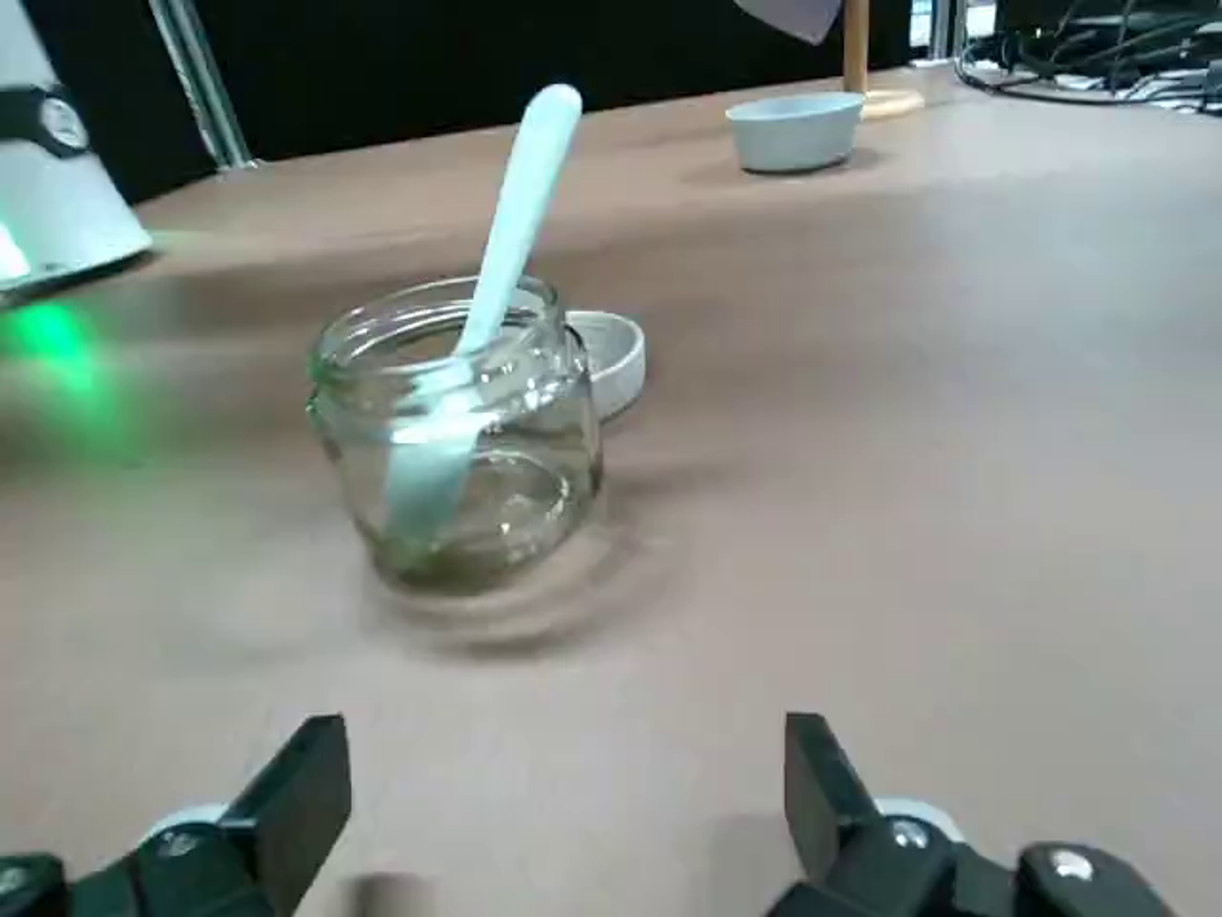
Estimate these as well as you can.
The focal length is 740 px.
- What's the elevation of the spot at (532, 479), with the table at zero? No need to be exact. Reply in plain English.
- Relative to the table, the height of the spot at (532, 479) is 24 mm.
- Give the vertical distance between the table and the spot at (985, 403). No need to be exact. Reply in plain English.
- The spot at (985, 403) is 0 mm above the table.
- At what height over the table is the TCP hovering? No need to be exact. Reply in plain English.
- To bring its tips level with the table, the hand must descend 16 mm.
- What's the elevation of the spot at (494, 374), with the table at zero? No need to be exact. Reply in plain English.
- Relative to the table, the height of the spot at (494, 374) is 60 mm.
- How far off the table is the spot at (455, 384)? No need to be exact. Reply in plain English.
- The spot at (455, 384) is 60 mm above the table.
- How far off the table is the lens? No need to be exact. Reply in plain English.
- The lens's height over the table is 142 mm.
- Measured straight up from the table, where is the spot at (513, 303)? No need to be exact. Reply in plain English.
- The spot at (513, 303) is 68 mm above the table.
